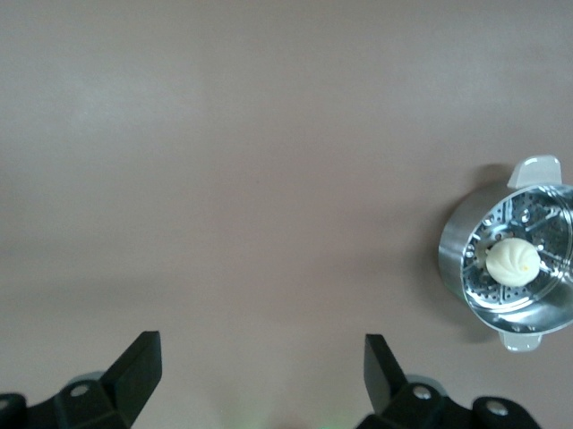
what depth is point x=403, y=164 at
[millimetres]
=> 549 mm, roughly.
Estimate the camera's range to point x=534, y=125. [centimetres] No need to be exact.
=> It's 54 cm away.
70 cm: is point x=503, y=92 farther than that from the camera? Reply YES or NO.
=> NO
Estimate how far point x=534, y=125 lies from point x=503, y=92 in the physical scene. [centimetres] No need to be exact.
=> 8 cm or so.
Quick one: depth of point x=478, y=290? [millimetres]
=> Roughly 593 mm.
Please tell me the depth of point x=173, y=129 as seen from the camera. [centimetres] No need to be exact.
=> Somewhere near 52 cm.
